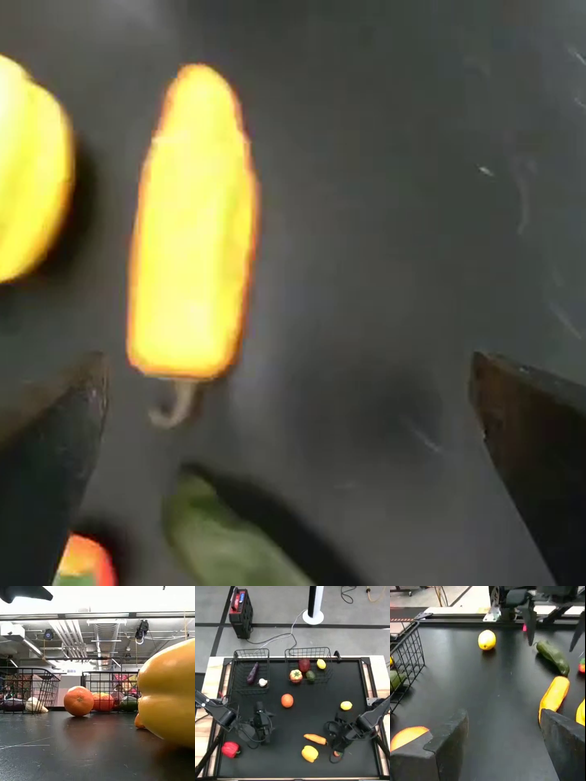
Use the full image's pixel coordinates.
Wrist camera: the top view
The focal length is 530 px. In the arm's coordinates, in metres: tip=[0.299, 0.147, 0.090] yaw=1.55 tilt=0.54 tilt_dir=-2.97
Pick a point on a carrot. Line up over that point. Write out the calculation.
Carrot: pixel (194, 220)
Going straight down, the gripper lands at: (308, 379)
Gap right in the picture ~ -0.039 m
Gap up in the picture ~ 0.056 m
Picture right, in the arm's axes = (cos(yaw), sin(yaw)) = (cos(1.55), sin(1.55)) = (0.021, 1.000)
Picture up, in the arm's axes = (-sin(yaw), cos(yaw)) = (-1.000, 0.021)
Move = gap right * picture right + gap up * picture up = -0.039 * (0.021, 1.000) + 0.056 * (-1.000, 0.021) = (-0.057, -0.038) m
Goal = tip + move = (0.299, 0.147) + (-0.057, -0.038) = (0.242, 0.109) m
Length of the move = sqrt((-0.057)**2 + (-0.038)**2) = 0.069 m
Lined up before the move (within 0.02 m)? 0.069 >= 0.02, so no
